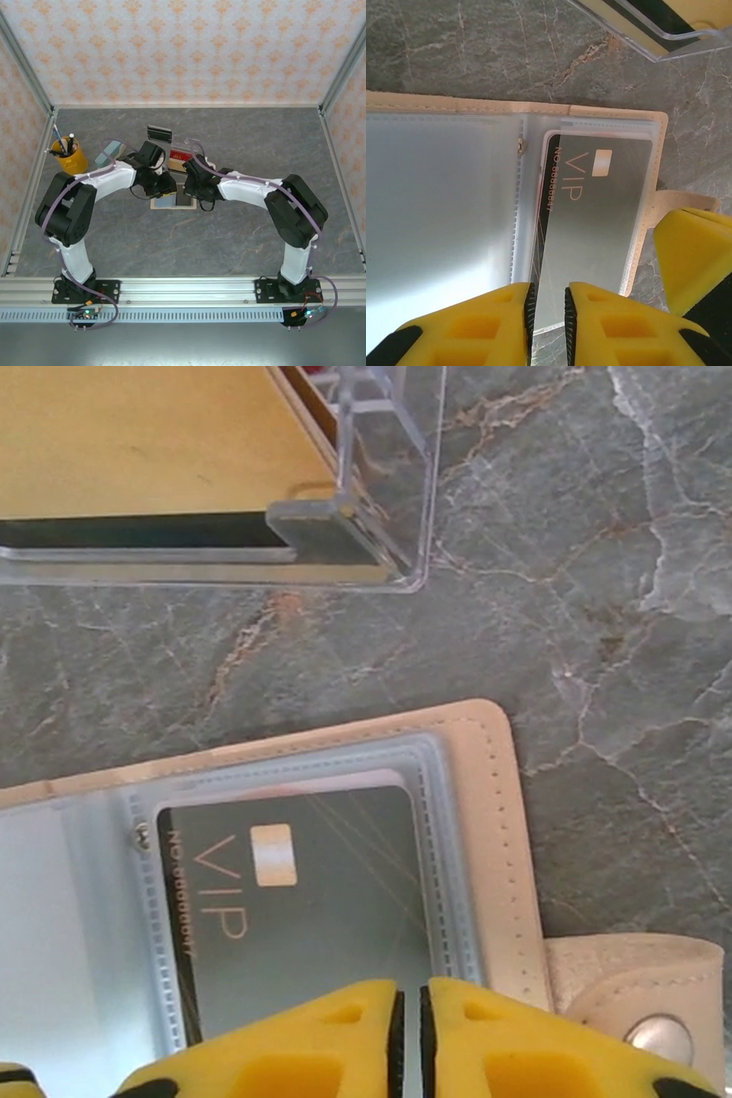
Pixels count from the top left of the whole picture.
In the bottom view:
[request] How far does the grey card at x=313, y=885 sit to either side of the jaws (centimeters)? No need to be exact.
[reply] left by 2 cm
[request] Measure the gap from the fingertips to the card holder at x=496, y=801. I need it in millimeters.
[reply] 35 mm
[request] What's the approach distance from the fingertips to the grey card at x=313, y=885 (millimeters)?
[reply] 26 mm
